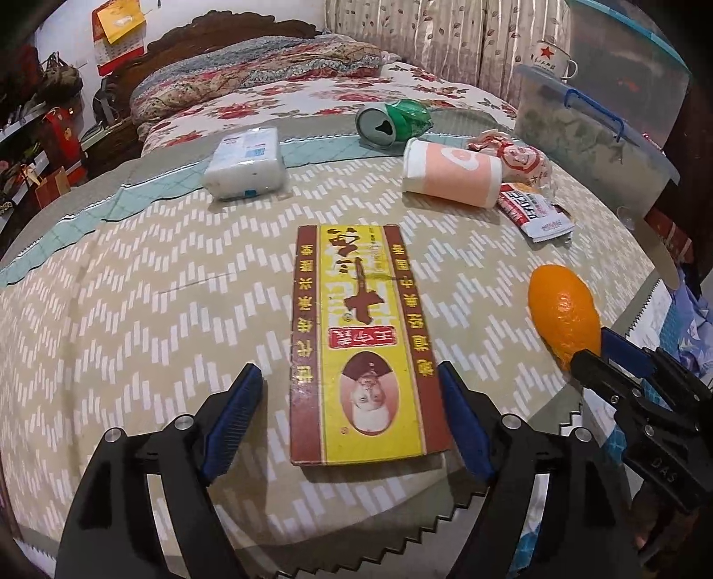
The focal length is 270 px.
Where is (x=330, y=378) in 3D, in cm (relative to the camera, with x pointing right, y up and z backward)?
(-0.7, -3.0, -9.9)

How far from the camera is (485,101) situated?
85.1 centimetres

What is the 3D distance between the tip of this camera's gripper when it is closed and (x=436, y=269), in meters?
0.09

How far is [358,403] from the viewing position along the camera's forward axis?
0.10m

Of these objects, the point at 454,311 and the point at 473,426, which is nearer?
the point at 473,426

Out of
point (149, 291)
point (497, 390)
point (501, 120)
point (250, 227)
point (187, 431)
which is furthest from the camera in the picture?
point (501, 120)

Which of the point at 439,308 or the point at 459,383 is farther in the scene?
the point at 439,308

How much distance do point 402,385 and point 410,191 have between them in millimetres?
167

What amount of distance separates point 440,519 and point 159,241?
0.25 metres

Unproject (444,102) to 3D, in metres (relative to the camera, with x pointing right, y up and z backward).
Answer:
(0.353, 0.730, -0.776)

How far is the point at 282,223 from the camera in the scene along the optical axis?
187 millimetres

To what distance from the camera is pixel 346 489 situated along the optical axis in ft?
0.31

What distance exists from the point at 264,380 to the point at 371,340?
0.180 feet

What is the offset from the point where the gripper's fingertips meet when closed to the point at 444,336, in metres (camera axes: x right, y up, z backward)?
(0.052, 0.014, -0.011)

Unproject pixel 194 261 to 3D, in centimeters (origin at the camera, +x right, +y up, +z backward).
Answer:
(-10.5, 2.6, -16.3)

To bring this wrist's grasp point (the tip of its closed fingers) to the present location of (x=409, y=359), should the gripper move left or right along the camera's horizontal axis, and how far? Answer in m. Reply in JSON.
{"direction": "right", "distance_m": 0.024}

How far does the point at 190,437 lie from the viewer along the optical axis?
6.4 centimetres

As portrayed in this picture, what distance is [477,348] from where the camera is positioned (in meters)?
0.14

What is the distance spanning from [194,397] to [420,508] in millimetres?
116

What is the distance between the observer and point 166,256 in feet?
0.54

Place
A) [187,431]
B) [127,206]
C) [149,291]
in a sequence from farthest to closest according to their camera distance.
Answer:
[127,206], [149,291], [187,431]

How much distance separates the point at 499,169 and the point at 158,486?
308 millimetres

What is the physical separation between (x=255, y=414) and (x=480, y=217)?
0.23 m

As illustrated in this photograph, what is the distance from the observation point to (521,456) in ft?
0.18

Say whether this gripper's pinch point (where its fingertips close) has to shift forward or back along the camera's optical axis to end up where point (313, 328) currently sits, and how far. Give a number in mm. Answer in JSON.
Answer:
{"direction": "back", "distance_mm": 19}

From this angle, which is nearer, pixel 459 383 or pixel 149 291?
pixel 459 383

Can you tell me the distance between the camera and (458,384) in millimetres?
95
